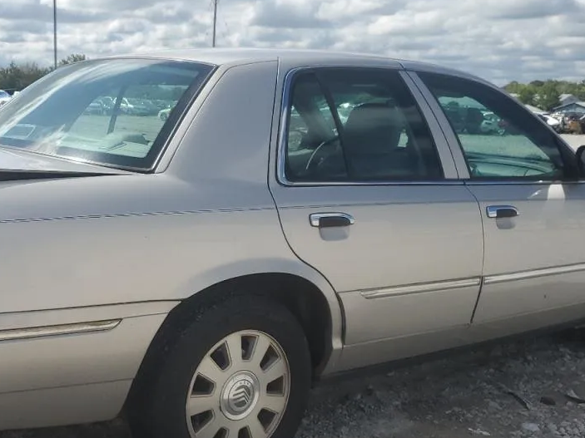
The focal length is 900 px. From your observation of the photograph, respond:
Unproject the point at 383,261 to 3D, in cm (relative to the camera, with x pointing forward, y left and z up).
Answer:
(360, -35, -17)

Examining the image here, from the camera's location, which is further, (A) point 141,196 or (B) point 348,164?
(B) point 348,164

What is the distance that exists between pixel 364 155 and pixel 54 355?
161cm

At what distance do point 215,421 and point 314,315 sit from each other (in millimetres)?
627

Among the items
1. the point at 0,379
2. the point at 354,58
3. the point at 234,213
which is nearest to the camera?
the point at 0,379

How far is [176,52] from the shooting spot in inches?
151

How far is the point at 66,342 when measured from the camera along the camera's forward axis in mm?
2738

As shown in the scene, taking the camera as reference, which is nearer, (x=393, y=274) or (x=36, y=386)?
(x=36, y=386)

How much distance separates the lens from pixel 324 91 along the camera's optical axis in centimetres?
373

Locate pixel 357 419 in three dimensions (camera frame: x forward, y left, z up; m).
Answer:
(4.13, -0.30, -0.92)

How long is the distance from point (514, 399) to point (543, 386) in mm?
297

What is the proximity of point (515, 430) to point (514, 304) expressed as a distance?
577 millimetres

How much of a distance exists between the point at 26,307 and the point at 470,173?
2235mm

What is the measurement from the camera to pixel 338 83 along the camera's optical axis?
12.5 feet

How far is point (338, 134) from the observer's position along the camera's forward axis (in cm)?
370

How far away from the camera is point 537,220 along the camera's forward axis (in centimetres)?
434

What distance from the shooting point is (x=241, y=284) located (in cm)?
323

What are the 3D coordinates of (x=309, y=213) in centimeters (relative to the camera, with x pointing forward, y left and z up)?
(338, -6, 2)

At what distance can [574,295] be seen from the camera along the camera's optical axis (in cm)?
466

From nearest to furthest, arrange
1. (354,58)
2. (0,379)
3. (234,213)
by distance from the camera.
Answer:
(0,379) → (234,213) → (354,58)

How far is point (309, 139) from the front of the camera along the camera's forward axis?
3.57m

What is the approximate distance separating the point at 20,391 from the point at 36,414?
0.13 meters

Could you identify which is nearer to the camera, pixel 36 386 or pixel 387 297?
pixel 36 386
